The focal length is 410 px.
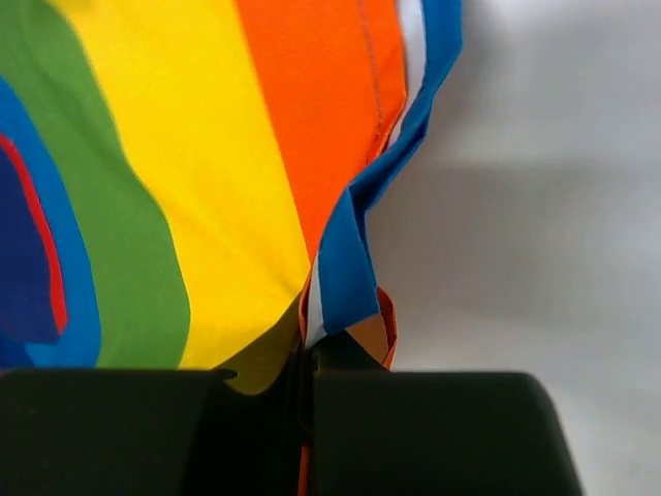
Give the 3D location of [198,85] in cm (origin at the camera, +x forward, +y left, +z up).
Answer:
(16.7, 5.6, 6.9)

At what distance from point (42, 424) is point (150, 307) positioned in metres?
0.231

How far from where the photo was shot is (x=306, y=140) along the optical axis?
16.4 cm

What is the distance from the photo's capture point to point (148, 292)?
0.775ft

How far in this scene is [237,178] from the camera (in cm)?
18.1

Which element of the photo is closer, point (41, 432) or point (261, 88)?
point (41, 432)

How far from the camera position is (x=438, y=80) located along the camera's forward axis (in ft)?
0.418

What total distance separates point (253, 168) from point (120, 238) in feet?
0.323

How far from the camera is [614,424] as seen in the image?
18.1cm

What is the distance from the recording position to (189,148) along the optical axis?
0.596 ft

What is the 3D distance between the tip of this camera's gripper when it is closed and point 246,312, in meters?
0.081

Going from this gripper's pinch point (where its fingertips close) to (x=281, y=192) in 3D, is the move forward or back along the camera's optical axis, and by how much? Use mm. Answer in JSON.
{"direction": "forward", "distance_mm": 28}

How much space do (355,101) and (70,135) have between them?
0.147 metres

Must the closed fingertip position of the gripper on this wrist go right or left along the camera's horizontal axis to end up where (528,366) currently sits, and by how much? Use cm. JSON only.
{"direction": "right", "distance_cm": 9.4}

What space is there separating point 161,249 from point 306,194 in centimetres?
9.5

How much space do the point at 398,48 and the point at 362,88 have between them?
19mm

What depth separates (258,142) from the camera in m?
0.171

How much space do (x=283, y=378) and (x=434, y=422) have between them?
47mm

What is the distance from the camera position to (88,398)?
31mm

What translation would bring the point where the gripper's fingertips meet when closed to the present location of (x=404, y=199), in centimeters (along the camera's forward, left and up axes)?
(0.8, -3.5, 3.6)

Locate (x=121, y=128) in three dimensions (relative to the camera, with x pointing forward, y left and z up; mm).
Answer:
(187, 100, 57)

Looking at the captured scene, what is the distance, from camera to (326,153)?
0.163 meters

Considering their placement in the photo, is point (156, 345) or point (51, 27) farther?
point (156, 345)

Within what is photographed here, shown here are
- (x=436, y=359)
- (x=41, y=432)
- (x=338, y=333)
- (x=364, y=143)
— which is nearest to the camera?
(x=41, y=432)

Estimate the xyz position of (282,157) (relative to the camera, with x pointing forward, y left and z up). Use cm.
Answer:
(17.1, 2.1, 3.9)

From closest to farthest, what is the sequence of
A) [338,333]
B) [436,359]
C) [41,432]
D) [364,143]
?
[41,432]
[338,333]
[364,143]
[436,359]
